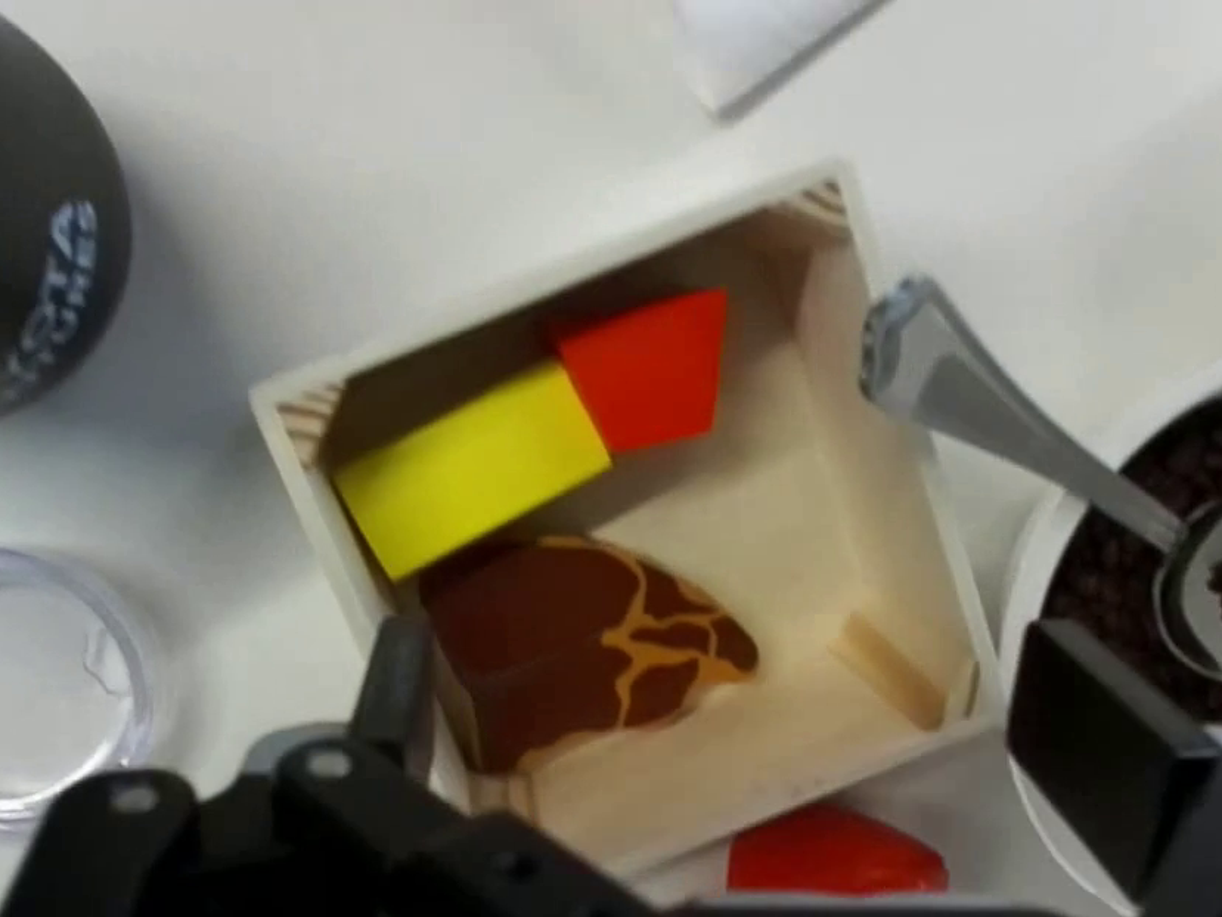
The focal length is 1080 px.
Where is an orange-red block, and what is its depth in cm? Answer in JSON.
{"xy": [651, 371], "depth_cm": 24.3}
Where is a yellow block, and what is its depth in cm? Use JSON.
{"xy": [477, 468], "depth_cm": 25.2}
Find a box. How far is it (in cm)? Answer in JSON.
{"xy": [760, 508], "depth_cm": 29.3}
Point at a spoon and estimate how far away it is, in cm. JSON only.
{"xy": [1016, 420], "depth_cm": 22.3}
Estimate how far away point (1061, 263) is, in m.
0.285
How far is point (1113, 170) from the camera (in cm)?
28.0
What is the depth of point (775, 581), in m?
0.298
